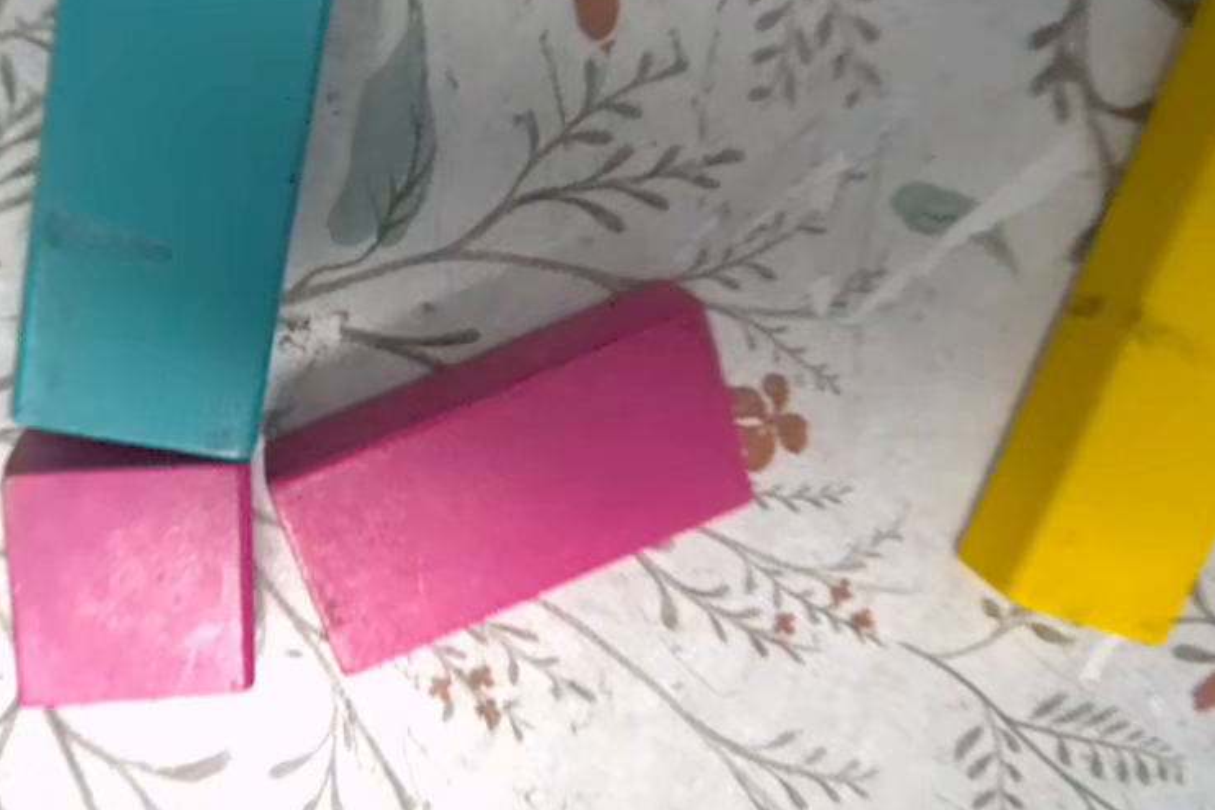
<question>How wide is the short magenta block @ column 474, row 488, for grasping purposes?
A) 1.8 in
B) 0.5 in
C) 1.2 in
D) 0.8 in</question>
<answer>C</answer>
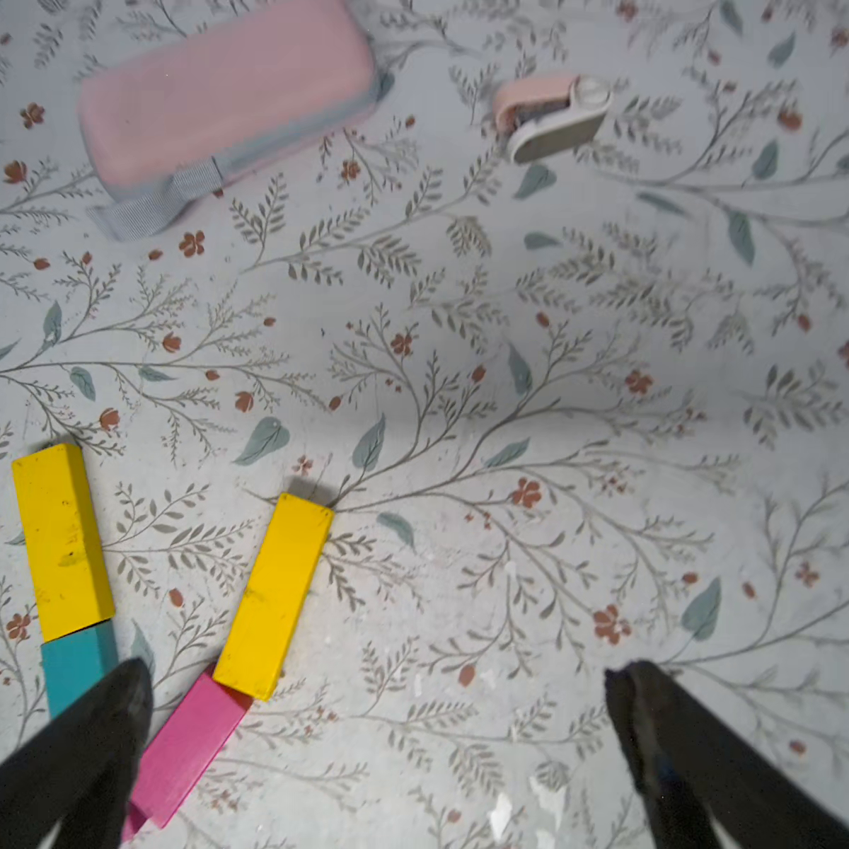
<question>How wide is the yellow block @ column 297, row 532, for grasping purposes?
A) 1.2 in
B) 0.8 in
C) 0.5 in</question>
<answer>A</answer>
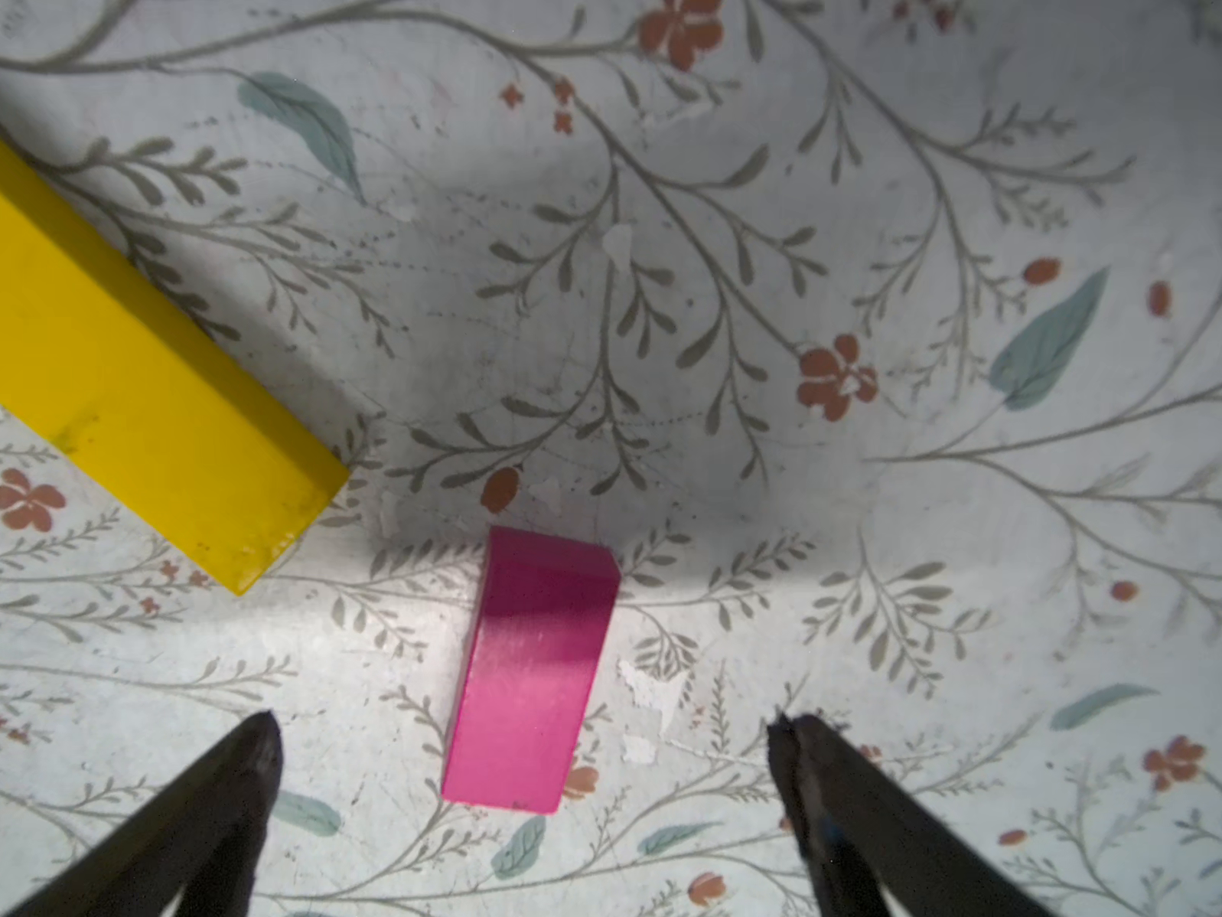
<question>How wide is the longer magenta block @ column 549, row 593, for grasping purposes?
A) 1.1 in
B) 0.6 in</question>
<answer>A</answer>
